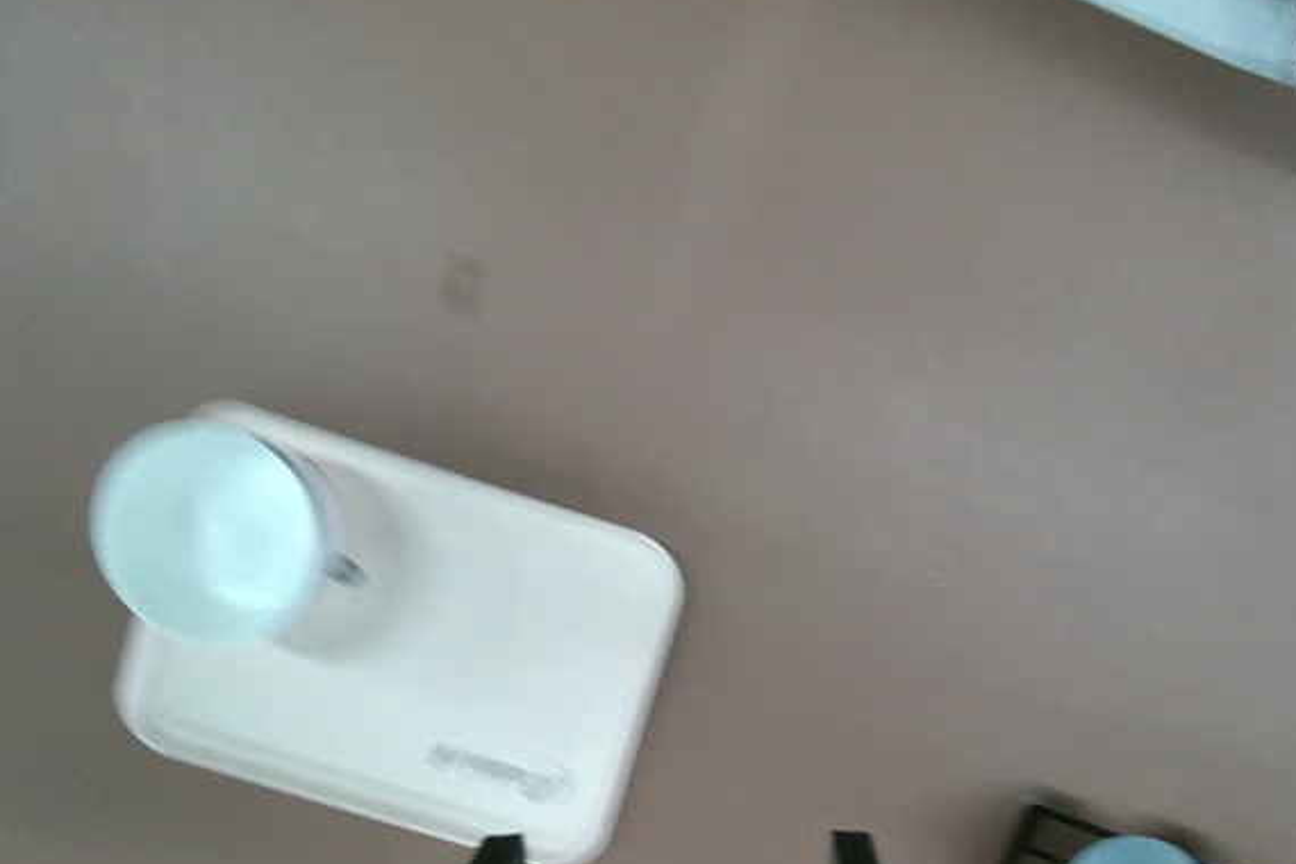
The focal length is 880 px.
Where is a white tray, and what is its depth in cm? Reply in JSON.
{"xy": [462, 701], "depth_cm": 54.4}
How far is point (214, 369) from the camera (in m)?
0.52
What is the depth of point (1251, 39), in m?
0.50
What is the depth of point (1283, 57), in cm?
50.2
